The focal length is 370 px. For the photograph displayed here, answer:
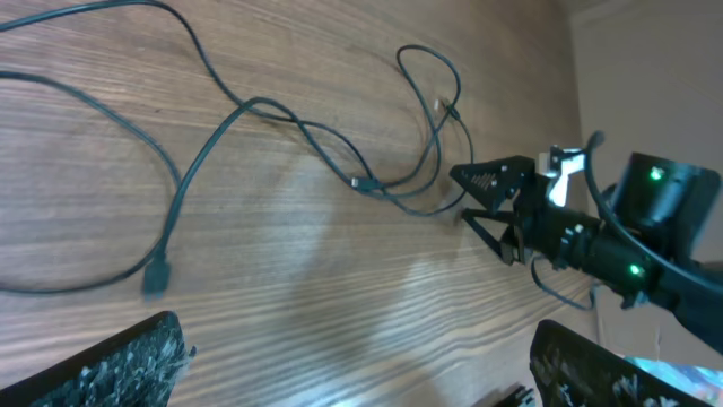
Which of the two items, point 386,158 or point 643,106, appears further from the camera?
point 643,106

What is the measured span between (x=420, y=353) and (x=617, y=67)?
0.782 meters

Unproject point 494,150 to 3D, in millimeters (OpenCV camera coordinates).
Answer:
(205, -83, 568)

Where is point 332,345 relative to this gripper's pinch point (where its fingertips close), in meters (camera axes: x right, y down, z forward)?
(-0.027, 0.097, 0.245)

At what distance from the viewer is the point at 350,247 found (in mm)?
363

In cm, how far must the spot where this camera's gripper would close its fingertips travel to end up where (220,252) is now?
21.1

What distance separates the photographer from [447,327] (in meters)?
0.457

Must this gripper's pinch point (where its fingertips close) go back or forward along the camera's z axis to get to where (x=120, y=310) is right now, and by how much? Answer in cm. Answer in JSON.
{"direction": "forward", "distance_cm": 13.7}

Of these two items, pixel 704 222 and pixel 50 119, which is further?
pixel 704 222

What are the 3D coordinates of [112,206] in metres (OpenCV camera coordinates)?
(-0.161, 0.001, 0.234)

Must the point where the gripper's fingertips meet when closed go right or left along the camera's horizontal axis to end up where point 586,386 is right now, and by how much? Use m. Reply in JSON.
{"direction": "right", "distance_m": 0.047}

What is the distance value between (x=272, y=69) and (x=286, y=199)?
0.375 feet

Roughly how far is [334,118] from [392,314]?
215mm

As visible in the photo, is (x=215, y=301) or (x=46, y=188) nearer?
(x=46, y=188)

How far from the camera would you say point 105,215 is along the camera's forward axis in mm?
231

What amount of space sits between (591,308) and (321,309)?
732 millimetres

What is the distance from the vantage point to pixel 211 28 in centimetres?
28.6

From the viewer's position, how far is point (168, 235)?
10.01 inches

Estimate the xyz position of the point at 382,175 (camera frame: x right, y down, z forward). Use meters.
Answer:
(0.022, -0.031, 0.400)

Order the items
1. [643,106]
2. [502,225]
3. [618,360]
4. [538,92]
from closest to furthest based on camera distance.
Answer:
1. [618,360]
2. [502,225]
3. [538,92]
4. [643,106]

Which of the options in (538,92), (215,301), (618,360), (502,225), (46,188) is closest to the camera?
(618,360)

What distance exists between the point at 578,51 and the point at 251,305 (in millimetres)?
934

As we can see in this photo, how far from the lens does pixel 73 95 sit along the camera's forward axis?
0.737 feet

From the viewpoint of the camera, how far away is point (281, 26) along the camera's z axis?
0.329 meters

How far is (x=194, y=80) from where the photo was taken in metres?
0.275

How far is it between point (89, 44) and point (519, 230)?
0.386m

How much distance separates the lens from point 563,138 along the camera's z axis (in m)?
0.765
